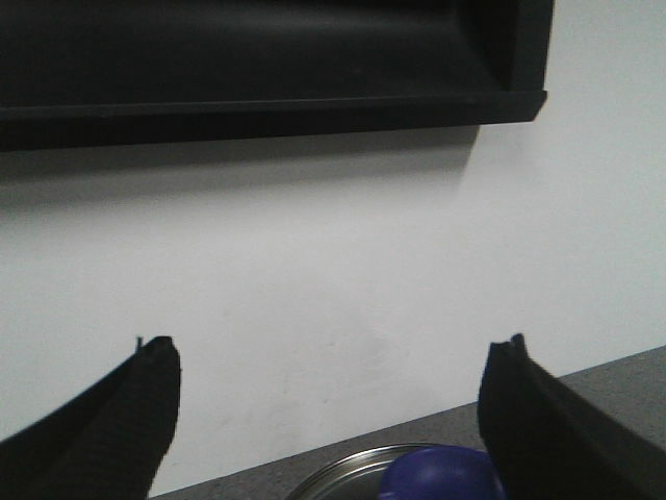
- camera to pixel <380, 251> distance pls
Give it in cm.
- 45.6 cm
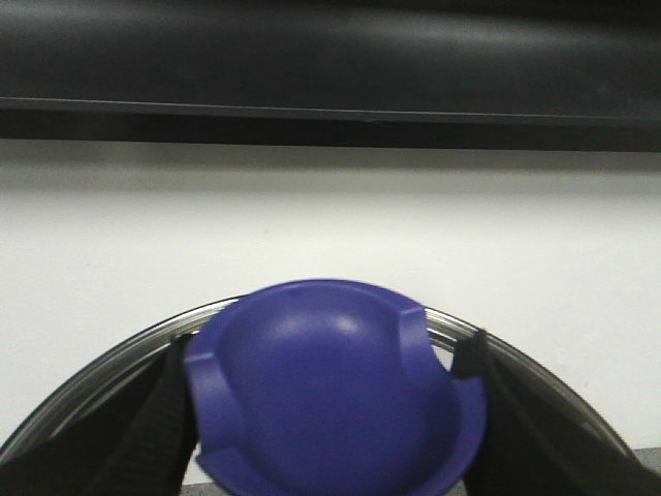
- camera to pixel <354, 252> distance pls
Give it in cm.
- 40.3 cm
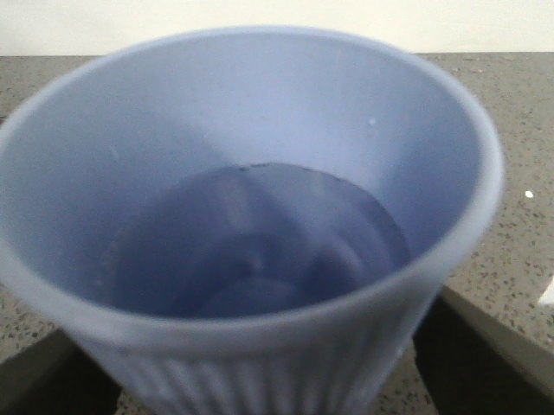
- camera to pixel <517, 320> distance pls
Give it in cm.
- 16.2 cm
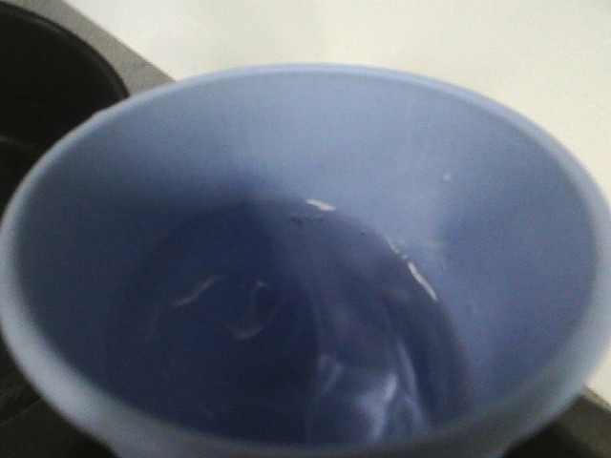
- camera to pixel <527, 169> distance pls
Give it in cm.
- 11.6 cm
